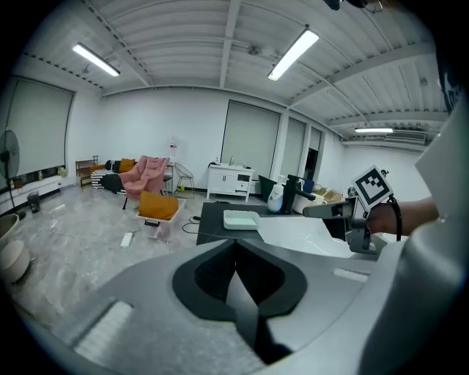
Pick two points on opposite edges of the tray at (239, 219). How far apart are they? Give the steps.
Actual size ≈ 12.8 cm
Opposite edges: (222, 219), (258, 221)
Apparent size = √((258 − 222)² + (221 − 219)²) = 36 px
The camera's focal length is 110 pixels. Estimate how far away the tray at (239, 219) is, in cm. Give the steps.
Depth = focal length × actual size ÷ apparent size = 110 × 12.8 ÷ 36 = 39.1 cm
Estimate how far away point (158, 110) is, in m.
2.162
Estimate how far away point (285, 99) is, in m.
2.428
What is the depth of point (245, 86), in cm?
220.8
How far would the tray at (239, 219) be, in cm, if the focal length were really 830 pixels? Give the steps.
Depth = focal length × actual size ÷ apparent size = 830 × 12.8 ÷ 36 = 295.1 cm
